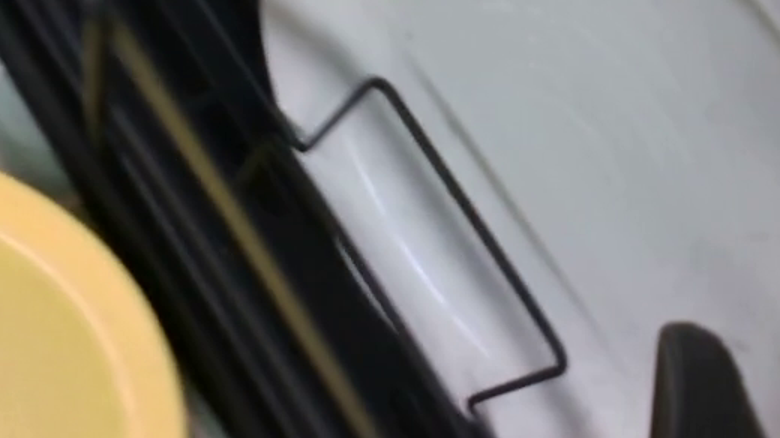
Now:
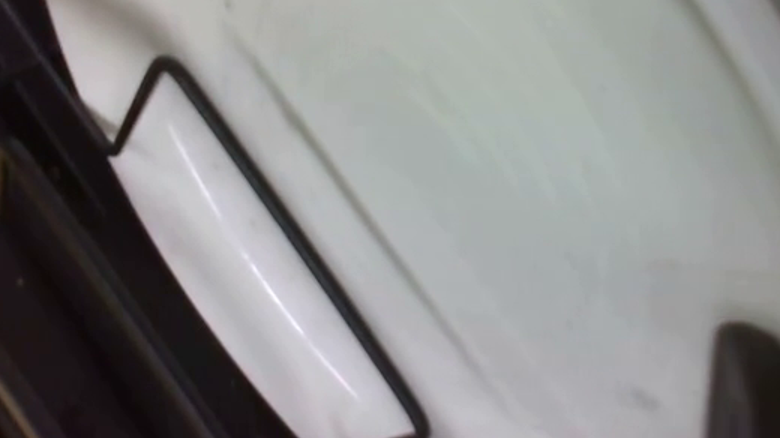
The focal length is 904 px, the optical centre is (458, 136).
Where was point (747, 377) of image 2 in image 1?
on the gripper
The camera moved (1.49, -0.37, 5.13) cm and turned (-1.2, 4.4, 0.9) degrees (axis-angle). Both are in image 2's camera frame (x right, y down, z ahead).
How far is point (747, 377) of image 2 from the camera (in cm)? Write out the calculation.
Same point in image 1: it moves with the camera, so can't triangulate
Depth ≈ 9.6 cm
